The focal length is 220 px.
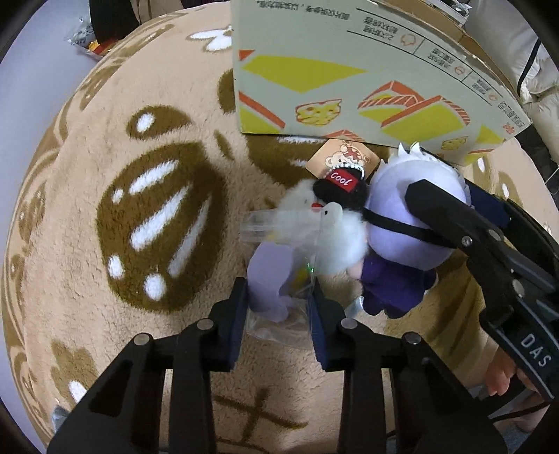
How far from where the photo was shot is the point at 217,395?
0.377ft

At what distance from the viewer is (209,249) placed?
0.133 meters

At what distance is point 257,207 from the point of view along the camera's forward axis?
13.9cm

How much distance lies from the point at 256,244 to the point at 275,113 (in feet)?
0.264

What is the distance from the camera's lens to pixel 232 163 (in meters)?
0.141

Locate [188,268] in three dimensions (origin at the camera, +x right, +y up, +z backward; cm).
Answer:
(-5.7, -2.6, -13.0)

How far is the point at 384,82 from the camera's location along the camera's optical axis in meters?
0.085

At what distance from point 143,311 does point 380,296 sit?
0.156 meters

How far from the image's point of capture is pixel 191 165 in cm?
13.7

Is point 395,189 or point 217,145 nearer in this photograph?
point 395,189

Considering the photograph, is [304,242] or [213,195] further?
[213,195]

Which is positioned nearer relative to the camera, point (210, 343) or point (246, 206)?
point (210, 343)

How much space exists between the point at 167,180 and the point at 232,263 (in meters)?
0.073

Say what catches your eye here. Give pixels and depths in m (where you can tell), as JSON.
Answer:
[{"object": "paper tag", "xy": [344, 159], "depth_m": 0.146}, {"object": "cardboard box", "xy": [349, 70], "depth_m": 0.080}, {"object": "clear plastic bag", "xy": [273, 279]}, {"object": "patterned rug", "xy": [139, 209], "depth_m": 0.129}]

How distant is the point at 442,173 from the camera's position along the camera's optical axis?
8.7cm

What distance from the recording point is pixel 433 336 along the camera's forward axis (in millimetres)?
134

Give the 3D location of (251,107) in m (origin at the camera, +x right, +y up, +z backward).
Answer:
(-0.014, 0.071, -0.112)

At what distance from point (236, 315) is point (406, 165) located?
0.116 meters
